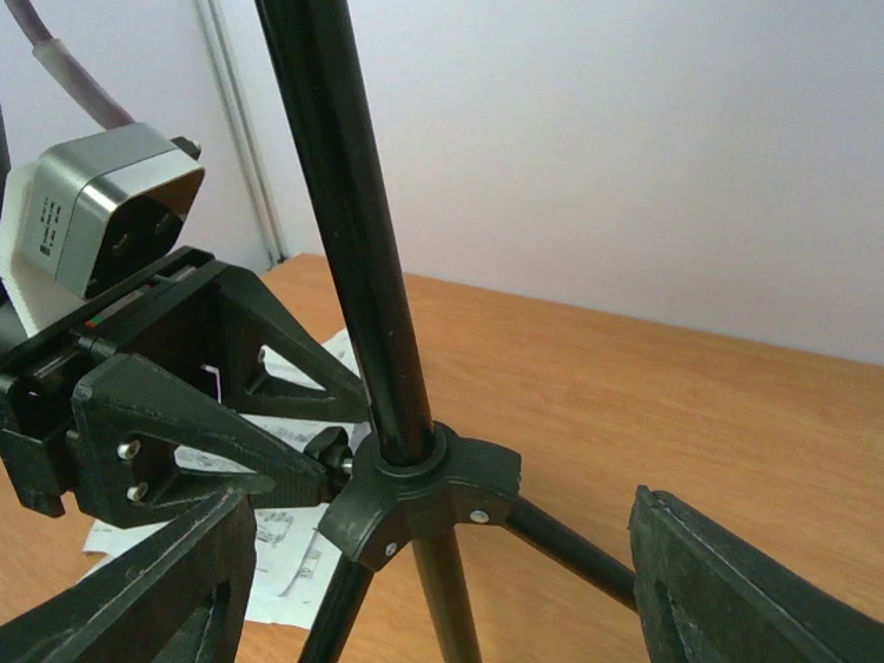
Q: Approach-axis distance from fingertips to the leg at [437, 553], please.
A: Estimated 7.3 cm.
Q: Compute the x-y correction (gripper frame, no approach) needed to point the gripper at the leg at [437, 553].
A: The gripper should go 0.2 cm left and 9.0 cm down.
